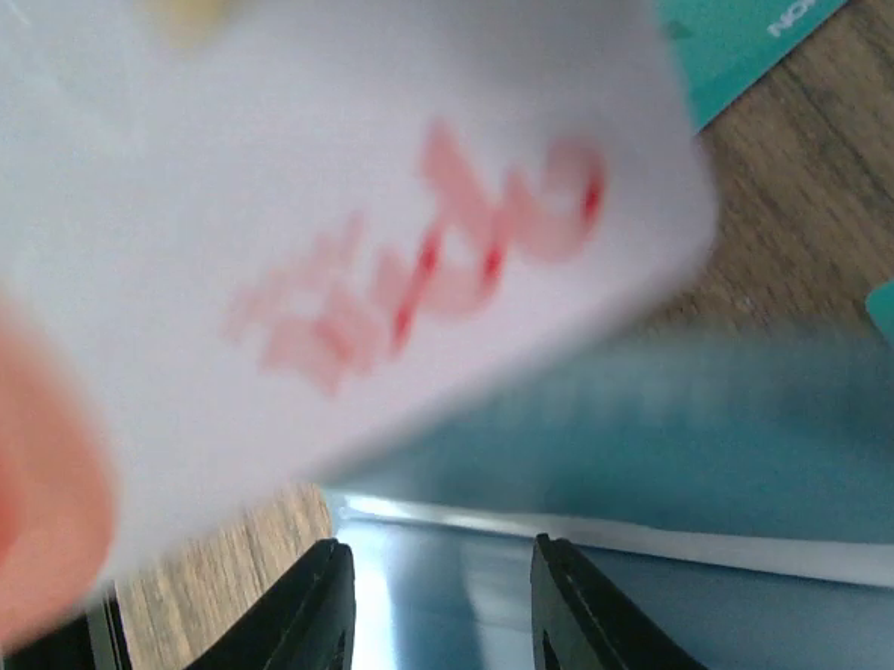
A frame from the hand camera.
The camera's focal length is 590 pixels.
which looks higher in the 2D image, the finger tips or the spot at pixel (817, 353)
The spot at pixel (817, 353)
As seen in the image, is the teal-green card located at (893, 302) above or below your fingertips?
Above
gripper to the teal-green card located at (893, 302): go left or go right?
Right
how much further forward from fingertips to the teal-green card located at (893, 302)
About 1.6 centimetres
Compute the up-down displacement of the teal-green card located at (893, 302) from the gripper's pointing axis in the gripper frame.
4.1 centimetres up
